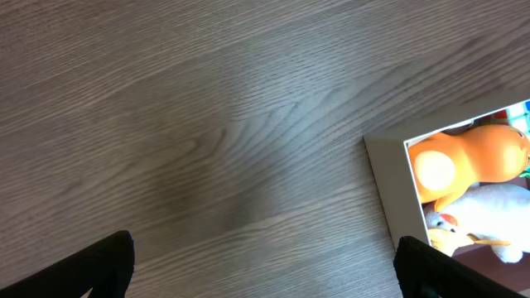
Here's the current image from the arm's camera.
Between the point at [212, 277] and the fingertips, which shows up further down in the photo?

the point at [212, 277]

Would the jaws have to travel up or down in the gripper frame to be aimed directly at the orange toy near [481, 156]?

down

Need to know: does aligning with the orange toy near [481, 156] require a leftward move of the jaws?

nope

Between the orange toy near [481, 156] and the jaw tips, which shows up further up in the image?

the orange toy near [481, 156]

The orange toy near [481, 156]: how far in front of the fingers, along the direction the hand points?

163 millimeters

